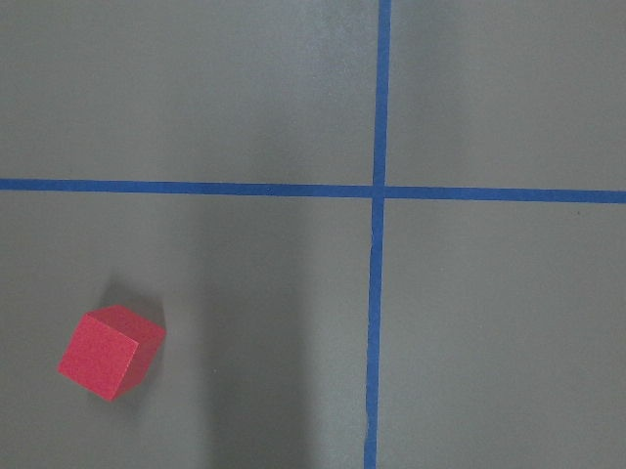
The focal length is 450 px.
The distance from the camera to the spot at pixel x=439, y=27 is 37.4 cm.
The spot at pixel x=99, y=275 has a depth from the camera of 39.2 cm.
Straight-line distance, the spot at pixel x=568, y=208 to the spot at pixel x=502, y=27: 15.8 cm.
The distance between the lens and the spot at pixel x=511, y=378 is 36.7 cm.
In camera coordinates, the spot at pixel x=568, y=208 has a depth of 36.5 cm.
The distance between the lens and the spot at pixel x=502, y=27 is 37.0 cm.
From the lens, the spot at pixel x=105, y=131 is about 39.3 cm away.
